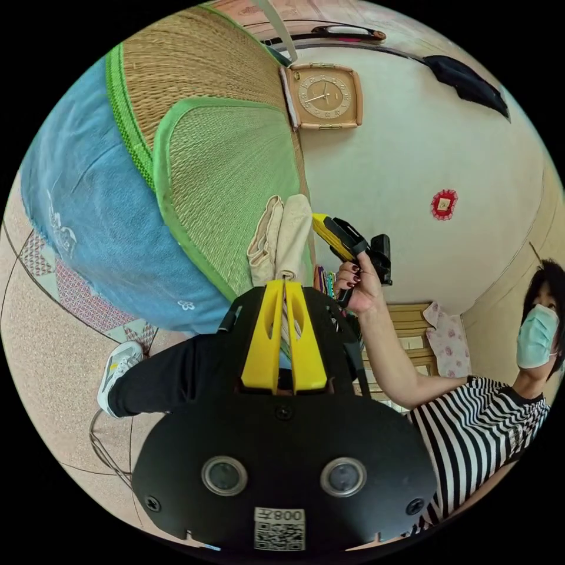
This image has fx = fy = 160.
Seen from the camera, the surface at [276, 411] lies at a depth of 1.9 inches.
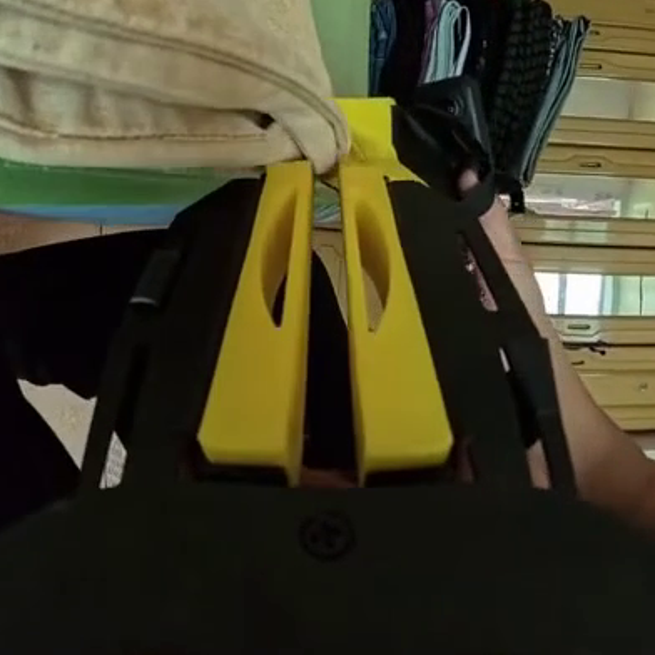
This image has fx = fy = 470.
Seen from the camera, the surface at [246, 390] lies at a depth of 3.0 inches.
